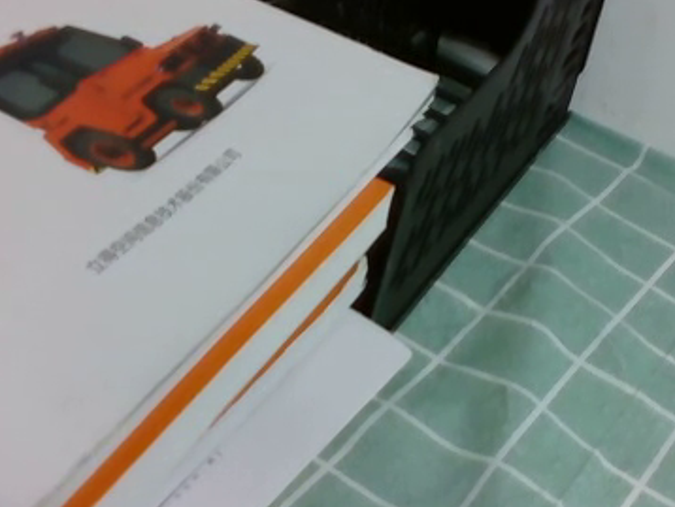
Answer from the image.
[INFO] the spot at pixel column 396, row 110 camera distance: 34.3 centimeters
[INFO] the spot at pixel column 642, row 176 camera distance: 56.4 centimeters
[INFO] the spot at pixel column 643, row 72 camera distance: 56.5 centimeters
[INFO] the spot at pixel column 560, row 87 camera distance: 55.2 centimeters
[INFO] the spot at pixel column 632, row 104 camera distance: 57.7 centimeters
[INFO] the spot at pixel column 61, row 470 camera distance: 22.3 centimeters
